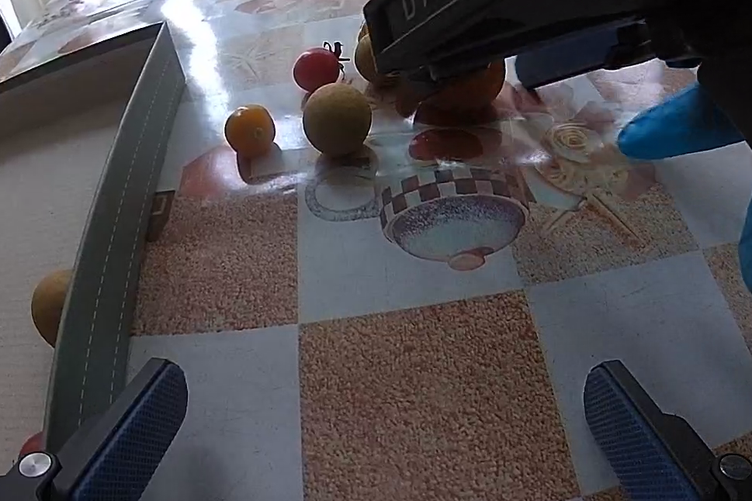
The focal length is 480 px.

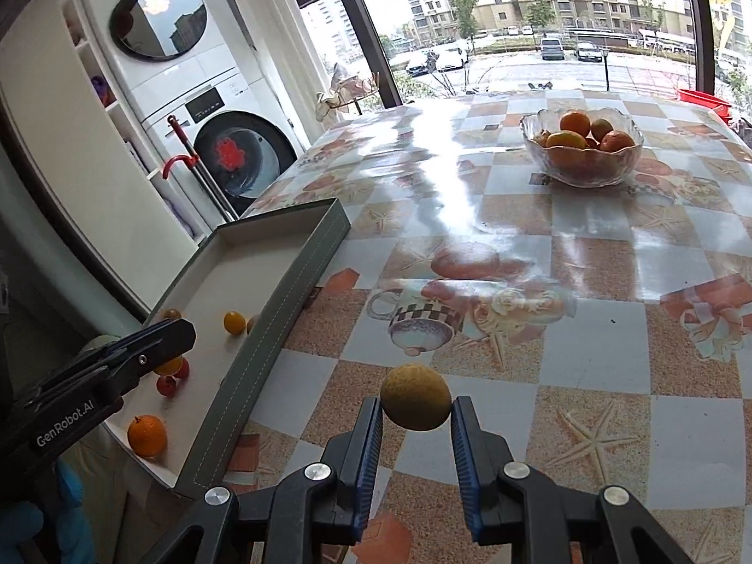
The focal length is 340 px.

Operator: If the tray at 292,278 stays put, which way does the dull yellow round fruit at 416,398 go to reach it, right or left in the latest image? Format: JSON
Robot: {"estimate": "left"}
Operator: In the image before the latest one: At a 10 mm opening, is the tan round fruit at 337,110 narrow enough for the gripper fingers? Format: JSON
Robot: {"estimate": false}
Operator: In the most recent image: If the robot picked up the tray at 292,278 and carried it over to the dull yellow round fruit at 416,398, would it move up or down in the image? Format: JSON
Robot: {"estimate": "down"}
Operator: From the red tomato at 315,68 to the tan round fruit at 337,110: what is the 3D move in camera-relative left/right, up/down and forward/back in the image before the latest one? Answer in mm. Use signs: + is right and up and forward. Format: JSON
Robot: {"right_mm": 13, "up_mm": -27, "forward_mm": -32}
